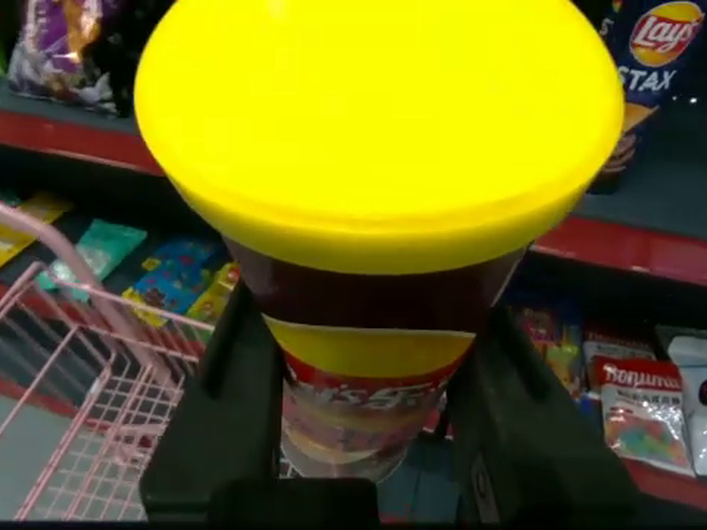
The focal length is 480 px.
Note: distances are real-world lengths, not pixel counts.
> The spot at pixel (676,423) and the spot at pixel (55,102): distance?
1014 mm
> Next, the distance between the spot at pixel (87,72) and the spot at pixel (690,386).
987 mm
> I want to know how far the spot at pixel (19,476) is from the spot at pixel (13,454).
70 mm
